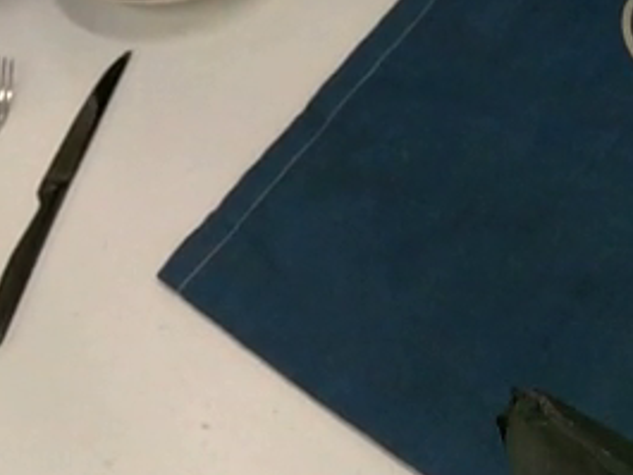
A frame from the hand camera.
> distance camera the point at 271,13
61.5 cm.
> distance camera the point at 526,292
47.6 cm.
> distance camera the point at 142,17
64.2 cm.
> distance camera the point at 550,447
12.7 cm.
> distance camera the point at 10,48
65.9 cm.
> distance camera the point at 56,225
57.1 cm.
